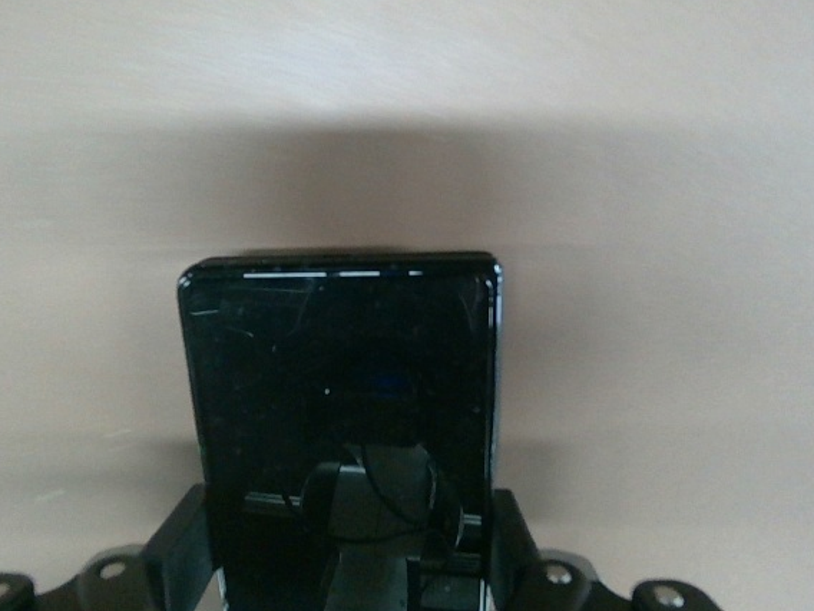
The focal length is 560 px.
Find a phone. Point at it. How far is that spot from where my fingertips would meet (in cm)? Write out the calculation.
Where the fingertips would meet: at (356, 509), depth ≈ 16.4 cm
Phone: at (343, 369), depth ≈ 12.1 cm
Ahead = object depth - fingertip depth = 12.1 - 16.4 = -4.3 cm
Right of the fingertips ≈ 0.0 cm
Down from the fingertips ≈ -4.6 cm
Total distance = √(ahead² + right² + down²) = √((-4.3)² + 0.0² + (-4.6)²) = 6.3 cm
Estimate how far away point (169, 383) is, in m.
0.159
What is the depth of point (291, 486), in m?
0.129
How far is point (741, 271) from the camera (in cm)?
15.3
